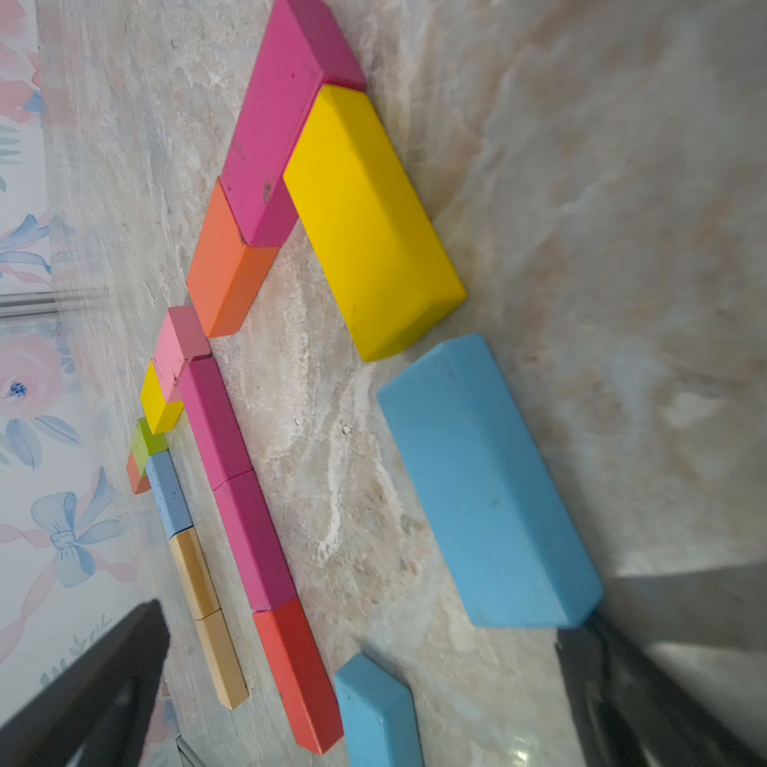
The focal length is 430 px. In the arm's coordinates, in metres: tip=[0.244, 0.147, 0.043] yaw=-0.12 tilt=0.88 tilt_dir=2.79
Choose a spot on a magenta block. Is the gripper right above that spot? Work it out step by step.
Magenta block: pixel (305, 57)
Where the gripper would land: (442, 580)
Error right in the picture ≈ -0.050 m
Error up in the picture ≈ 0.120 m
Picture right, in the arm's axes = (cos(yaw), sin(yaw)) = (cos(-0.12), sin(-0.12)) = (0.993, -0.120)
Picture up, in the arm's axes = (-sin(yaw), cos(yaw)) = (0.120, 0.993)
Move = error right × picture right + error up × picture up = -0.050 × (0.993, -0.120) + 0.120 × (0.120, 0.993) = (-0.035, 0.125) m
New position = tip + move = (0.244, 0.147) + (-0.035, 0.125) = (0.209, 0.272) m
Distance to move = √((-0.035)² + 0.125²) = 0.130 m
Lined up (within 0.02 m)? 0.130 ≥ 0.02, so no
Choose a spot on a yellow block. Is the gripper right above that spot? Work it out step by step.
Yellow block: pixel (391, 275)
Where the gripper would land: (442, 580)
Error right in the picture ≈ -0.019 m
Error up in the picture ≈ 0.070 m
Picture right, in the arm's axes = (cos(yaw), sin(yaw)) = (cos(-0.12), sin(-0.12)) = (0.993, -0.120)
Picture up, in the arm's axes = (-sin(yaw), cos(yaw)) = (0.120, 0.993)
Move = error right × picture right + error up × picture up = -0.019 × (0.993, -0.120) + 0.070 × (0.120, 0.993) = (-0.010, 0.072) m
New position = tip + move = (0.244, 0.147) + (-0.010, 0.072) = (0.234, 0.219) m
Distance to move = √((-0.010)² + 0.072²) = 0.073 m
Lined up (within 0.02 m)? 0.073 ≥ 0.02, so no
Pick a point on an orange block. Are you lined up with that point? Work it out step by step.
Orange block: pixel (229, 270)
Where the gripper would land: (442, 580)
Error right in the picture ≈ -0.107 m
Error up in the picture ≈ 0.068 m
Picture right, in the arm's axes = (cos(yaw), sin(yaw)) = (cos(-0.12), sin(-0.12)) = (0.993, -0.120)
Picture up, in the arm's axes = (-sin(yaw), cos(yaw)) = (0.120, 0.993)
Move = error right × picture right + error up × picture up = -0.107 × (0.993, -0.120) + 0.068 × (0.120, 0.993) = (-0.098, 0.080) m
New position = tip + move = (0.244, 0.147) + (-0.098, 0.080) = (0.146, 0.227) m
Distance to move = √((-0.098)² + 0.080²) = 0.127 m
Lined up (within 0.02 m)? 0.127 ≥ 0.02, so no
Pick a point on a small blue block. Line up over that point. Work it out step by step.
Small blue block: pixel (169, 496)
Where the gripper would land: (442, 580)
Error right in the picture ≈ -0.266 m
Error up in the picture ≈ -0.096 m, after correcting for the viewing angle (in raw pixels, the point is above the landing spot)
Picture right, in the arm's axes = (cos(yaw), sin(yaw)) = (cos(-0.12), sin(-0.12)) = (0.993, -0.120)
Picture up, in the arm's axes = (-sin(yaw), cos(yaw)) = (0.120, 0.993)
Move = error right × picture right + error up × picture up = -0.266 × (0.993, -0.120) + (-0.096) × (0.120, 0.993) = (-0.276, -0.063) m
New position = tip + move = (0.244, 0.147) + (-0.276, -0.063) = (-0.032, 0.084) m
Distance to move = √((-0.276)² + (-0.063)²) = 0.283 m
Already lined up (within 0.02 m)? 0.283 ≥ 0.02, so no
